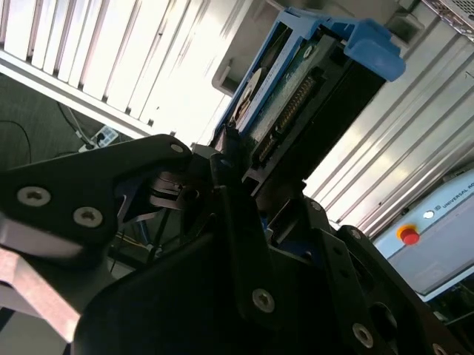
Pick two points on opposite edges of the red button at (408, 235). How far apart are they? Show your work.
Real size ≈ 3.1 cm
Endpoints: (403, 230), (415, 242)
Size in pixels = √((415 − 403)² + (242 − 230)²) = 17 px
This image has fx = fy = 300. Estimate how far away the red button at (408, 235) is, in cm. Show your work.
Depth = focal length × real size / size in pixels = 300 × 3.1 / 17 = 54.7 cm
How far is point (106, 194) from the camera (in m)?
0.076
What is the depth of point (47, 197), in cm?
6.7
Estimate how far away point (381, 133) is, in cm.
48.1
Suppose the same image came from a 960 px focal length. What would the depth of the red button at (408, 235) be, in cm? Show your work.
Depth = focal length × real size / size in pixels = 960 × 3.1 / 17 = 175.1 cm
